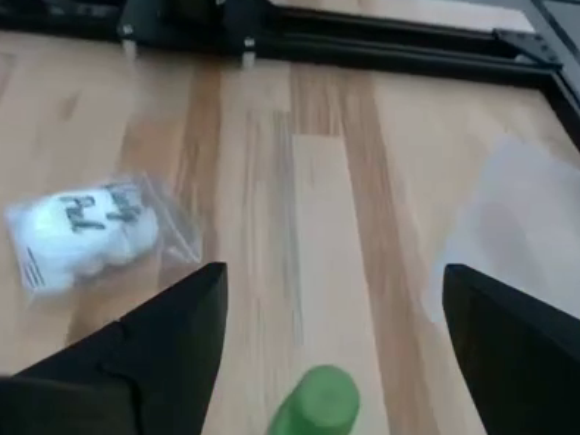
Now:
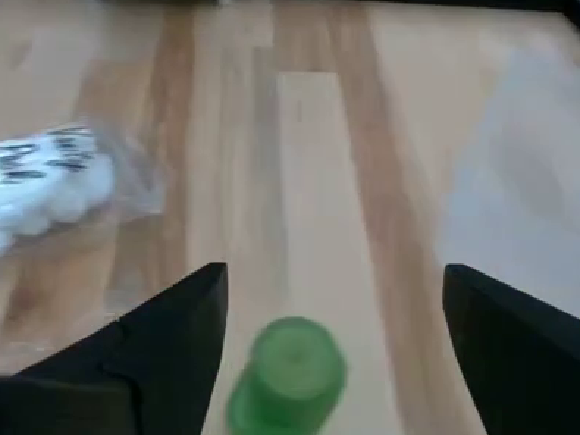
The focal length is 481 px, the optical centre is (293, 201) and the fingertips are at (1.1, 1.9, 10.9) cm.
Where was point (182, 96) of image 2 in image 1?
[211, 153]
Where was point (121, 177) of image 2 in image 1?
[164, 228]
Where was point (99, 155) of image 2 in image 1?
[145, 208]
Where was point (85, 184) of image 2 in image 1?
[135, 234]
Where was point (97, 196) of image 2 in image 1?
[144, 244]
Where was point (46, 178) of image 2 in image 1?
[105, 229]
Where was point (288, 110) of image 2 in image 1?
[302, 171]
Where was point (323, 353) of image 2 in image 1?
[348, 397]
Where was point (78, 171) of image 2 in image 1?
[130, 223]
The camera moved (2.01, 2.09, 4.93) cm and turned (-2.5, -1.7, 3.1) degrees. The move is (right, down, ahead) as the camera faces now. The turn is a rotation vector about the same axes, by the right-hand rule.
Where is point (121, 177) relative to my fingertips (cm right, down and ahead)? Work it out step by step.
Match in image 1: (164, 228)
Lens distortion: small
Without the rotation = (164, 228) rotated by (2.5, 1.7, -3.1) degrees = (180, 213)
Parallax in x = 180 - 121 = 59 px
Pixels from centre = 180 - 293 = -113 px
Depth = (focal length × move right - pixels from centre × move ahead) / parallax = (481 × 2.01 - (-113) × 4.93) / 59 = (966.81 - (-557.09)) / 59 = 1523.9 / 59 = 25.8 cm
Right of the camera = (x - centre x) × depth / focal length = (121 - 293) × 25.8 / 481 = -9.2 cm
Down from the camera = (y - centre y) × depth / focal length = (177 - 201) × 25.8 / 481 = -1.3 cm
Offset = (right, down, depth) - fingertips = (-9.2, -1.3, 25.8) - (1.1, 1.9, 10.9) = (-10.3, -3.2, 14.9) cm
Between the fingers? no
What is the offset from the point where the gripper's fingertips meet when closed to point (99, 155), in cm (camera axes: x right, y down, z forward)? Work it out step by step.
Match in image 1: (145, 208)
Lens distortion: small
Without the rotation = (145, 208) rotated by (2.5, 1.7, -3.1) degrees = (161, 195)
Parallax in x = 161 - 99 = 62 px
Pixels from centre = 161 - 293 = -132 px
Depth = (focal length × move right - pixels from centre × move ahead) / parallax = (481 × 2.01 - (-132) × 4.93) / 62 = (966.81 - (-650.76)) / 62 = 1617.57 / 62 = 26.1 cm
Right of the camera = (x - centre x) × depth / focal length = (99 - 293) × 26.1 / 481 = -10.5 cm
Down from the camera = (y - centre y) × depth / focal length = (155 - 201) × 26.1 / 481 = -2.5 cm
Offset = (right, down, depth) - fingertips = (-10.5, -2.5, 26.1) - (1.1, 1.9, 10.9) = (-11.6, -4.4, 15.2) cm
Between the fingers? no
